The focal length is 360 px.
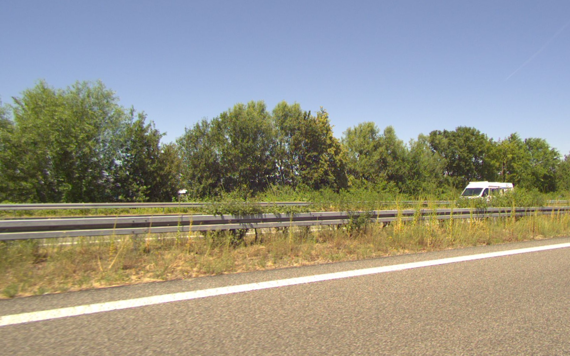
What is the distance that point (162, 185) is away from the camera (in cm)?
2791

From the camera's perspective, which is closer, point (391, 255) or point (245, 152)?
point (391, 255)

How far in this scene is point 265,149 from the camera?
34.9m

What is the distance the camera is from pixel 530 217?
12025mm

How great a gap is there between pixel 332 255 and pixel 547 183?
223 feet

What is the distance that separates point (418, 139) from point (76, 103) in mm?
38608

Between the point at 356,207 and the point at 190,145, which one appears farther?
the point at 190,145

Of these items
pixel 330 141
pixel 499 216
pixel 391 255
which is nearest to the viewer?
pixel 391 255

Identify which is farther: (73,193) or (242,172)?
(242,172)

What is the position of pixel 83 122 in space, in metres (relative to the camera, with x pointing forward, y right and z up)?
(24.41, -13.25, 3.49)

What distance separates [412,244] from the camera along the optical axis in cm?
843

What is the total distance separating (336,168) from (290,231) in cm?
3144

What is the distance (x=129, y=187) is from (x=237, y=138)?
8.88 m

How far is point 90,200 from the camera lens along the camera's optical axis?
885 inches

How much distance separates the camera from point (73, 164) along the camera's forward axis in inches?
959

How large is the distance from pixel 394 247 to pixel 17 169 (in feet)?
82.4

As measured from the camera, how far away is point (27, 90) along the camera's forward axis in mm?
24446

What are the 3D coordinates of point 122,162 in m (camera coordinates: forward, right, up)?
(26.57, -11.69, 1.04)

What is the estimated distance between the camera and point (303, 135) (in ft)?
115

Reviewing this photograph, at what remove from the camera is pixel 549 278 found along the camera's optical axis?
5715 mm

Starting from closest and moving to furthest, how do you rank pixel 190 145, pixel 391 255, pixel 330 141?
pixel 391 255
pixel 190 145
pixel 330 141

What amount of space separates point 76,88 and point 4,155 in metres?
6.07

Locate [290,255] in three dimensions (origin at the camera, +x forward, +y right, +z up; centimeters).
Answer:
(725, 12, -149)
